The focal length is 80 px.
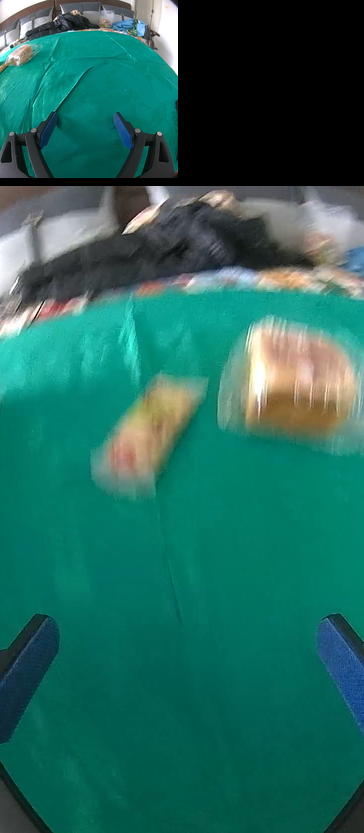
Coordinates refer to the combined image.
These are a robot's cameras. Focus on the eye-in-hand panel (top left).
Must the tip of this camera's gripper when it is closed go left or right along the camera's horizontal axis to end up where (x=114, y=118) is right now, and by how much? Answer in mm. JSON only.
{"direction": "right", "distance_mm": 42}

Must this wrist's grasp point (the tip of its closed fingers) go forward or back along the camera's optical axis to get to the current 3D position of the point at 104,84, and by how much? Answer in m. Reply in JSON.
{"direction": "forward", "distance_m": 0.027}

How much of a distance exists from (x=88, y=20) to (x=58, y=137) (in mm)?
1185

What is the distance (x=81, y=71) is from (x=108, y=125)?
0.389 ft

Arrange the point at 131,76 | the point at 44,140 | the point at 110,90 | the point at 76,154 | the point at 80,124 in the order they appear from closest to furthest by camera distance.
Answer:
the point at 44,140 < the point at 76,154 < the point at 80,124 < the point at 110,90 < the point at 131,76

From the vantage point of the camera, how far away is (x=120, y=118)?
0.096 m

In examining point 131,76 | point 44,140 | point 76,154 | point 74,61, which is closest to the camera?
point 44,140

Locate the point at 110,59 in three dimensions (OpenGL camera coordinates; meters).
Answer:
(0.060, 0.082, -0.215)

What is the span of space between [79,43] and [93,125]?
279mm

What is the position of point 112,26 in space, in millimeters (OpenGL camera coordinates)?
(334, 859, -893)

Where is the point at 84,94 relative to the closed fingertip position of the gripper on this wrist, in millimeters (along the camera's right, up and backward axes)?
(-3, 30, -12)

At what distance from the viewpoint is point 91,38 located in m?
0.325

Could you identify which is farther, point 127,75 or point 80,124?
point 127,75

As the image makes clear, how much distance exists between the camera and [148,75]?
183 millimetres

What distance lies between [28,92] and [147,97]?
0.239 metres

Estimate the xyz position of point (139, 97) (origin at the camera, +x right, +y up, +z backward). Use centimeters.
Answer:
(9.5, -1.5, -14.0)

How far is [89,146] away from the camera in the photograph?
91 mm

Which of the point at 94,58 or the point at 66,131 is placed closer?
the point at 66,131

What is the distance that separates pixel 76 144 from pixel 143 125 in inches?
4.20

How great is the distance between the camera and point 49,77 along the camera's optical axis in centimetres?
16.4

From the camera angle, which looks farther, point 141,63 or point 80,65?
point 141,63

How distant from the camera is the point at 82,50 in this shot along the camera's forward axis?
24.1 centimetres

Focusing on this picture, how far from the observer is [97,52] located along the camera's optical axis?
236mm

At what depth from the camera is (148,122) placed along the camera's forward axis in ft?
0.355

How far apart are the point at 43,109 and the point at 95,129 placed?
85 mm

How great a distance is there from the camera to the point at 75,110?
122 millimetres

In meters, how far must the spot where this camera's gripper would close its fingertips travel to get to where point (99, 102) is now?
0.028
